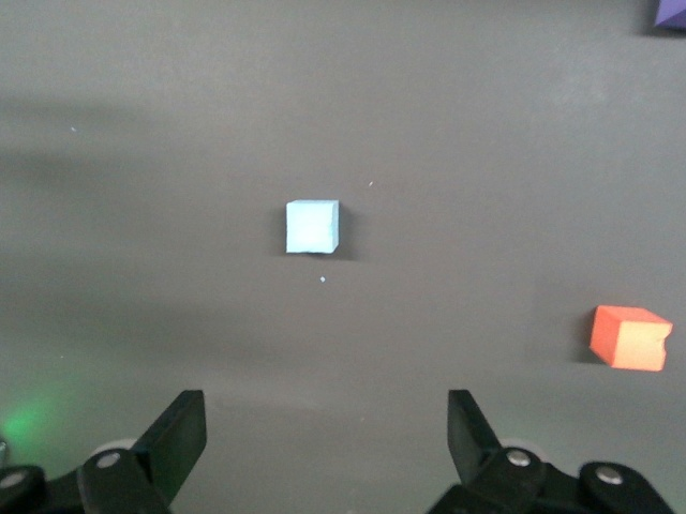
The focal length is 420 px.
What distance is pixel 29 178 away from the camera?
59.1 cm

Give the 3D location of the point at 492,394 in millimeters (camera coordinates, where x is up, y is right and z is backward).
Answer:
(-197, 212, -596)

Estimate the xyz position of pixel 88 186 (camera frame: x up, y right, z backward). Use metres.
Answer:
(0.103, -0.367, -0.587)

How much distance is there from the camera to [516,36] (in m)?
0.504

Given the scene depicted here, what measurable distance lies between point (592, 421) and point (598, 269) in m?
0.225

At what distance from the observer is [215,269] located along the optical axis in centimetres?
59.5

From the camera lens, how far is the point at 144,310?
0.617 metres

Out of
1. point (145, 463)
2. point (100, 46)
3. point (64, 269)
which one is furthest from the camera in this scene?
point (64, 269)

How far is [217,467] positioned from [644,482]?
0.692m

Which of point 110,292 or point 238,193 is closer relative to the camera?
point 238,193

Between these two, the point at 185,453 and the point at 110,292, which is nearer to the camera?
the point at 185,453

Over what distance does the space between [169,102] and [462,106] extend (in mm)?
386

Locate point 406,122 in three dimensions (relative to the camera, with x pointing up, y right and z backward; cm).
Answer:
(17.6, 7.9, -53.5)

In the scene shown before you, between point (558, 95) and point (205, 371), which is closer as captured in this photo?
point (558, 95)

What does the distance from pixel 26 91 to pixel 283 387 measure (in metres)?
0.551

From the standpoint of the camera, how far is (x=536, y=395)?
591 mm

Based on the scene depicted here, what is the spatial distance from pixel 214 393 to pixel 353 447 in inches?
8.95

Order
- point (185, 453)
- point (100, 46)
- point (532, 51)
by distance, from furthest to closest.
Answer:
point (100, 46)
point (532, 51)
point (185, 453)

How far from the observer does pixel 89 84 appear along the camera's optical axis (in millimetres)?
558

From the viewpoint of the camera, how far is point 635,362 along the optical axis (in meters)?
0.508

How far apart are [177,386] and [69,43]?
50.6cm

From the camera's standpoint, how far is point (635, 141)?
0.515 meters

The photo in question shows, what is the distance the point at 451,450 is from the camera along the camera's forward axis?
145 millimetres
